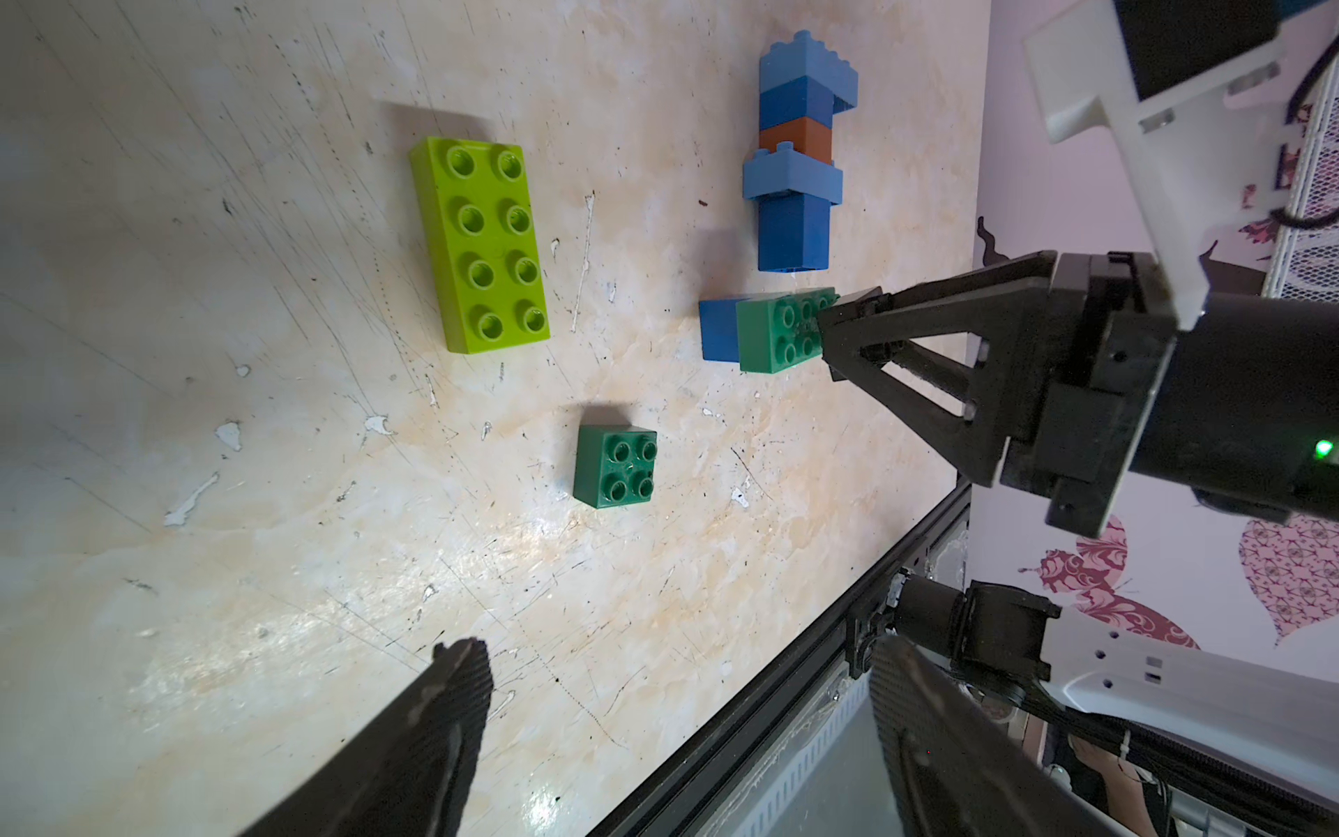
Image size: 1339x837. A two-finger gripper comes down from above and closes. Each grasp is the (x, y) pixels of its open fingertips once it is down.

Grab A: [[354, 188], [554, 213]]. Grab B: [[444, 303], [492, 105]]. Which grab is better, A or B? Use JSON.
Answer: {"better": "A", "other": "finger_hits_object"}

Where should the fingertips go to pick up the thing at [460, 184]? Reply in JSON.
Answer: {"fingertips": [[395, 257], [545, 250]]}

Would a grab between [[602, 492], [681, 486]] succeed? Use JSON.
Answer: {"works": false, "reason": "finger_hits_object"}

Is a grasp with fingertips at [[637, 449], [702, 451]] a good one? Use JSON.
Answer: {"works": false, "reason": "finger_hits_object"}

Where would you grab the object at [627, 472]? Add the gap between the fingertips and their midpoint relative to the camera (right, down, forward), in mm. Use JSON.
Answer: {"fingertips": [[585, 547], [626, 379]], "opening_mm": 75, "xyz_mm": [-32, 26, 217]}

